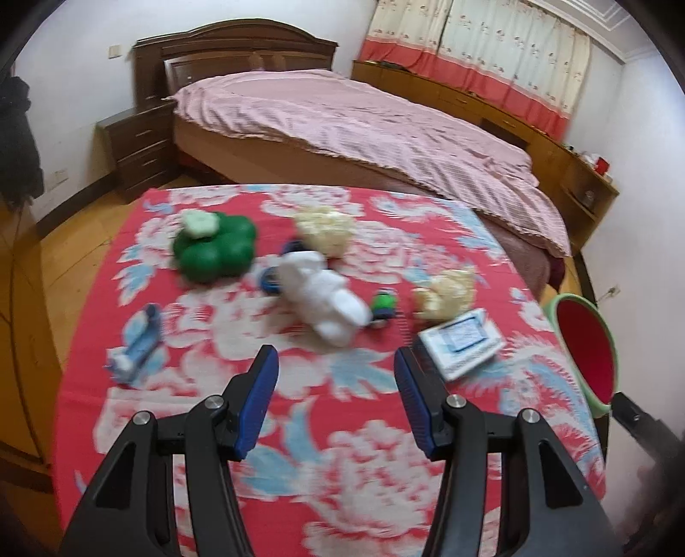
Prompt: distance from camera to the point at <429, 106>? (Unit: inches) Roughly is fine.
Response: Depth: 93 inches.

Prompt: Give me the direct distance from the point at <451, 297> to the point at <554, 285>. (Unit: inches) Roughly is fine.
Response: About 31 inches.

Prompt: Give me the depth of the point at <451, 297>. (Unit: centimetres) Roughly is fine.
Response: The camera is 21 centimetres from the point at <451, 297>.

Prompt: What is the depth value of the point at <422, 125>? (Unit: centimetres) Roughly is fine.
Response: Approximately 115 centimetres.

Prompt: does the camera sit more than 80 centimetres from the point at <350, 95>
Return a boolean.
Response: True

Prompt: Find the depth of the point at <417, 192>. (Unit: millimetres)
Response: 703 millimetres.

